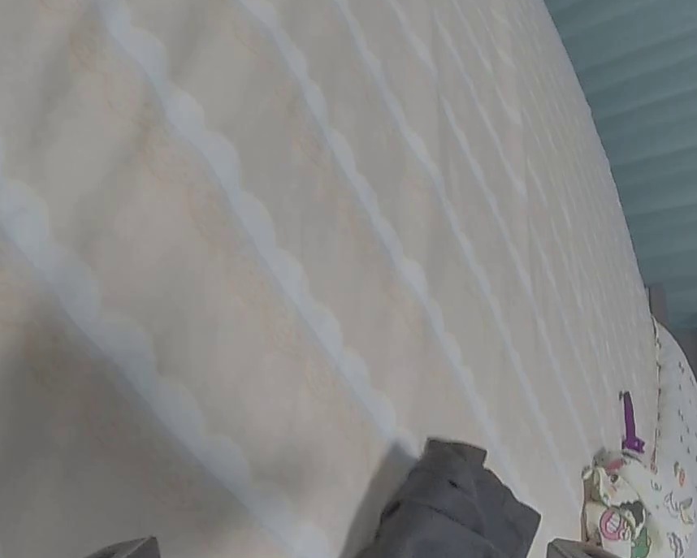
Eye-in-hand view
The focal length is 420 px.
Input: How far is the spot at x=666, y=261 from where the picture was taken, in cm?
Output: 145.8
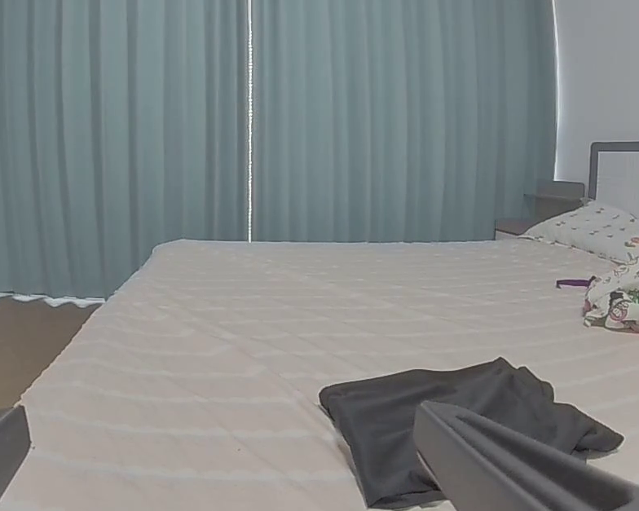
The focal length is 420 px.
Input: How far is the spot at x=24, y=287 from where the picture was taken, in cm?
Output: 186.6
